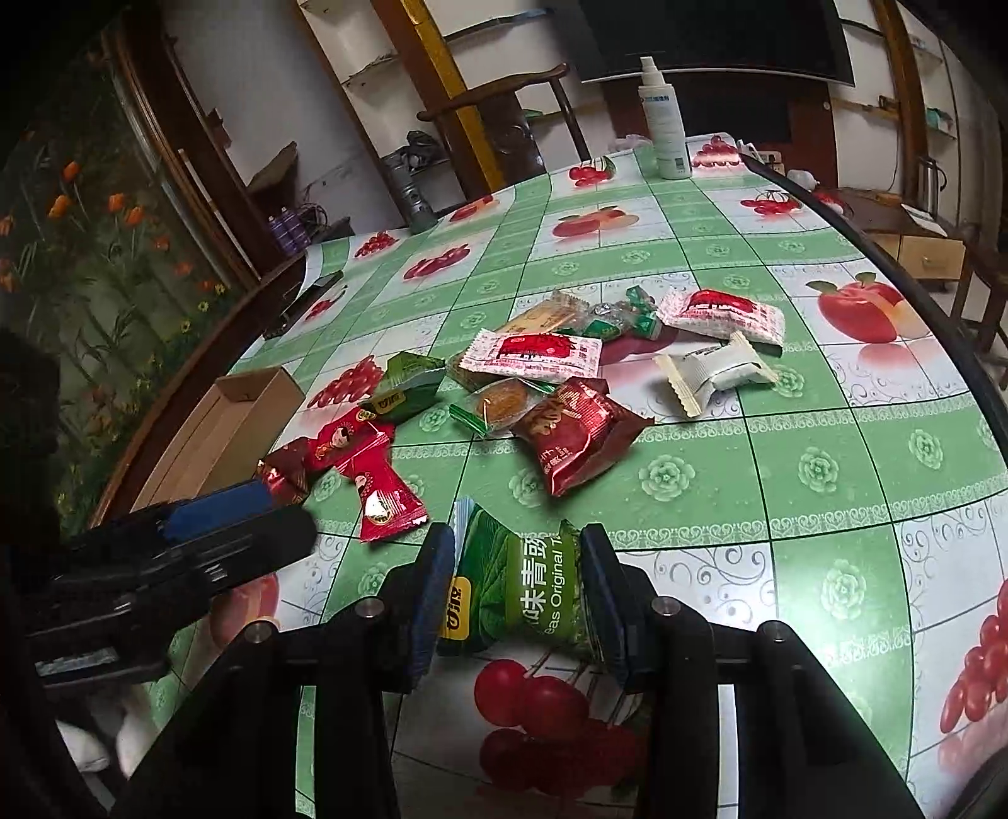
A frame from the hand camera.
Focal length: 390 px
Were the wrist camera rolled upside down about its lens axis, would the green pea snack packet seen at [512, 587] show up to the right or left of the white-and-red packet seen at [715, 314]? Right.
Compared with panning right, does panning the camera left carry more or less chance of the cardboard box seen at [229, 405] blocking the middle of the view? More.
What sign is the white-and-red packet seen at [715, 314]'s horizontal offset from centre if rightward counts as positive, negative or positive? Positive.
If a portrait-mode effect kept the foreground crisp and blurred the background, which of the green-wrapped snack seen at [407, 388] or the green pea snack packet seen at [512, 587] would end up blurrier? The green-wrapped snack.
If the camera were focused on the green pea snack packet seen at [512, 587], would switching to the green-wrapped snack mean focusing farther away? Yes.
